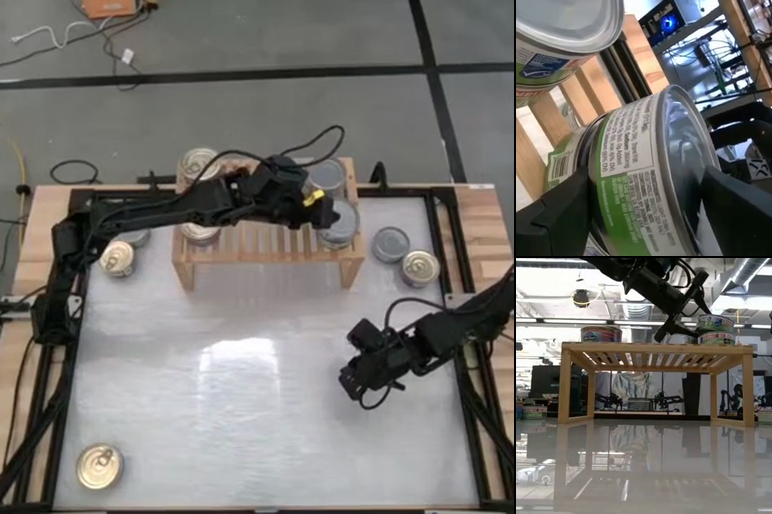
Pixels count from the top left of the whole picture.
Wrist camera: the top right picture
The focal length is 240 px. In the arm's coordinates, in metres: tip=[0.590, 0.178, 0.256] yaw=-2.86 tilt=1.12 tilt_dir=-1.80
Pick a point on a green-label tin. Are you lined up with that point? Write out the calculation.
Green-label tin: at (644, 165)
Spot straight below the gripper: (646, 179)
Offset right in the picture ≈ -0.023 m
Offset up in the picture ≈ -0.006 m, after correcting for the viewing angle (in raw pixels, the point is above the landing spot)
Picture right, in the arm's axes = (cos(yaw), sin(yaw)) = (cos(-2.86), sin(-2.86)) = (-0.961, -0.278)
Picture up, in the arm's axes = (-sin(yaw), cos(yaw)) = (0.278, -0.961)
Move = offset right · picture right + offset up · picture up = -0.023 · (-0.961, -0.278) + (-0.006) · (0.278, -0.961) = (0.020, 0.012) m
New position = tip + move = (0.590, 0.178) + (0.020, 0.012) = (0.610, 0.190) m
Distance to move = √(0.020² + 0.012²) = 0.023 m
Lined up (within 0.02 m)? 0.023 ≥ 0.02, so no
